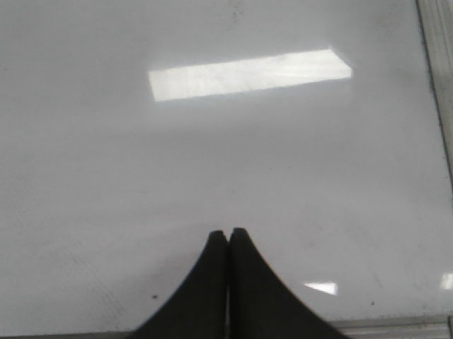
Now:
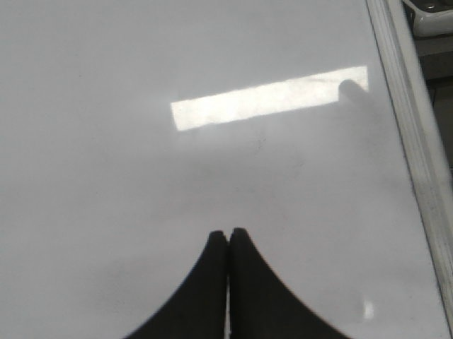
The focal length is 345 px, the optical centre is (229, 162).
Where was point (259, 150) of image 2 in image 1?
[233, 28]
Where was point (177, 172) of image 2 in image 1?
[120, 50]
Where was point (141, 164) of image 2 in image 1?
[71, 37]
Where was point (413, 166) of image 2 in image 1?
[433, 55]
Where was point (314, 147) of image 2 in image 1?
[307, 27]
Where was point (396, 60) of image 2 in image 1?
out of view
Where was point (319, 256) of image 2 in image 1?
[301, 164]
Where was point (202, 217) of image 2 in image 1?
[150, 109]
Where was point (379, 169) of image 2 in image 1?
[388, 59]
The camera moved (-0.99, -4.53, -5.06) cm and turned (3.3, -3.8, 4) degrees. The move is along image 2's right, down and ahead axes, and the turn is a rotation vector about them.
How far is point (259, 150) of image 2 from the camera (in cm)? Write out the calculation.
Match in image 1: (233, 28)
Lens distortion: small
Corrected for the turn = (233, 28) rotated by (-3.3, 3.8, -4) degrees = (247, 49)
Shift in y = 49 - 150 = -101 px
Pixels from centre = 49 - 162 = -113 px
Depth = (focal length × move down - pixels from centre × move ahead) / shift = (345 × (-4.53) - (-113) × (-5.06)) / (-101) = (-1562.85 - 571.78) / (-101) = -2134.63 / (-101) = 21.1 cm
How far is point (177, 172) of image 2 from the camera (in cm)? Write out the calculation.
Match in image 1: (120, 50)
Lens distortion: small
Corrected for the turn = (120, 50) rotated by (-3.3, 3.8, -4) degrees = (140, 80)
Shift in y = 80 - 172 = -92 px
Pixels from centre = 80 - 162 = -82 px
Depth = (focal length × move down - pixels from centre × move ahead) / shift = (345 × (-4.53) - (-82) × (-5.06)) / (-92) = (-1562.85 - 414.92) / (-92) = -1977.77 / (-92) = 21.5 cm
